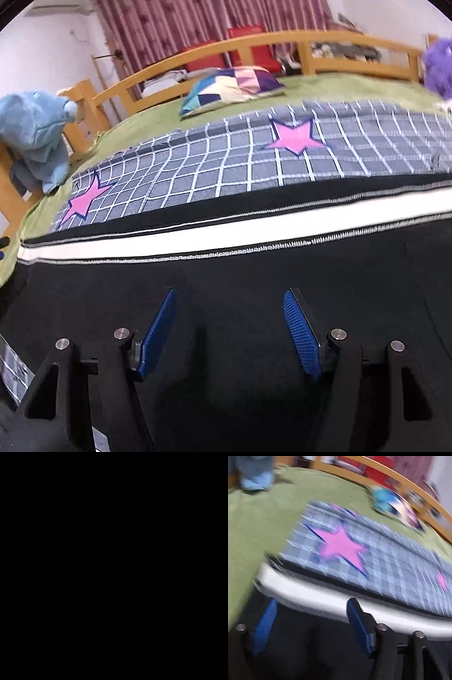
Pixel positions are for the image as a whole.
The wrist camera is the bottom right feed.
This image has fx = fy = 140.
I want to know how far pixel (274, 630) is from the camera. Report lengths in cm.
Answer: 15.2 cm.
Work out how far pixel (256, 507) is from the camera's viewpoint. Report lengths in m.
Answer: 0.322 m.
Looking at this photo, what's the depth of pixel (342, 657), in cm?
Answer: 16.5 cm.
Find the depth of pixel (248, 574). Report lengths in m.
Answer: 0.192 m.
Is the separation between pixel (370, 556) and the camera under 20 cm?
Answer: No.
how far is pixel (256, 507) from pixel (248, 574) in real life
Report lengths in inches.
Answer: 9.8 in.
